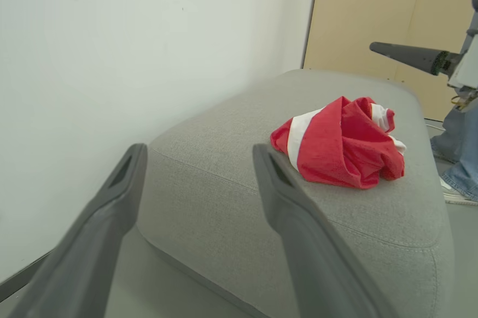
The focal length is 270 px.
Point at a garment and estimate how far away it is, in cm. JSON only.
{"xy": [337, 145], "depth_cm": 38.4}
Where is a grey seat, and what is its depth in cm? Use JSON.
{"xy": [201, 221], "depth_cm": 48.1}
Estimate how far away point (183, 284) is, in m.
0.648
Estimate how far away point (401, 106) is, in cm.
76.1
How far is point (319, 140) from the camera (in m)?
0.404
